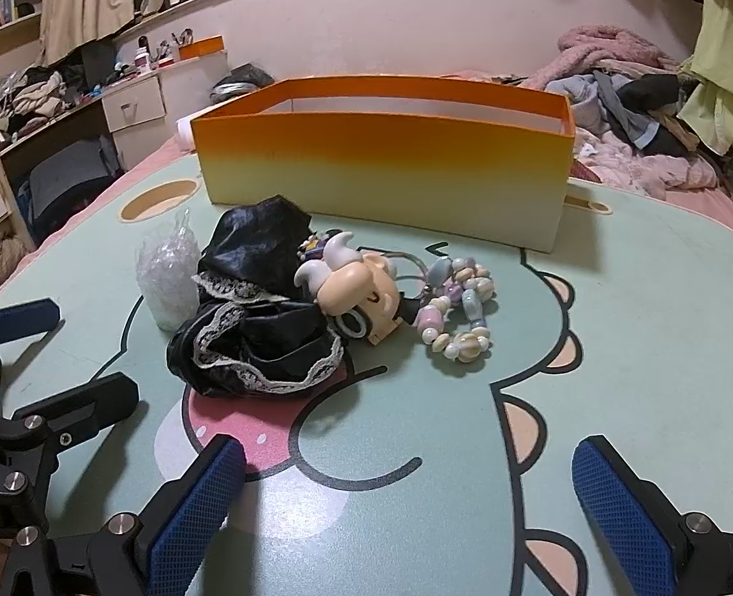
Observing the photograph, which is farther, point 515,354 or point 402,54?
point 402,54

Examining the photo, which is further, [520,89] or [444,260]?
[520,89]

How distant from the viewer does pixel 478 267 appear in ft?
0.557

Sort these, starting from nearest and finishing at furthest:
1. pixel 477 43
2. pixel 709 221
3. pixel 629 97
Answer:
pixel 709 221 → pixel 629 97 → pixel 477 43

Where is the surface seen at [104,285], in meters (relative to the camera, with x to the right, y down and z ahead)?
(-0.166, -0.011, 0.208)

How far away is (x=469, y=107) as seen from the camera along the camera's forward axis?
0.261 metres

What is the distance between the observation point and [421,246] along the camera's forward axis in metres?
0.204

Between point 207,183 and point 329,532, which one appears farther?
point 207,183

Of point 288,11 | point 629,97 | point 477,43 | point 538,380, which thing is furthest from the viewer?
point 288,11

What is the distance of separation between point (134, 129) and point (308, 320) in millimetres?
1633

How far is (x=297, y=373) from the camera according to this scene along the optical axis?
12.1 cm

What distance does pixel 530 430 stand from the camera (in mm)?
116

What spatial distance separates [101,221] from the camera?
11.47 inches

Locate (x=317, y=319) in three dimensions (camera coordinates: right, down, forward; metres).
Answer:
(-0.016, 0.007, 0.130)

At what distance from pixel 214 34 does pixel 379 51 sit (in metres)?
0.758

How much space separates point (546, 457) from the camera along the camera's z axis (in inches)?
4.21

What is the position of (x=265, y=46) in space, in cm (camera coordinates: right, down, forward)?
(-43.4, -102.3, 133.3)

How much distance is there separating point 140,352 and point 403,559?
142mm

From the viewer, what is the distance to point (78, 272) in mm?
227

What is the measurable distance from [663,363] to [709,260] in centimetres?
12.5

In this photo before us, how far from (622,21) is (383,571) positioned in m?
1.514

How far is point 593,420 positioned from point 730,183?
1.064 meters

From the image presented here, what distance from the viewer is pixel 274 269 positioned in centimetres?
13.8
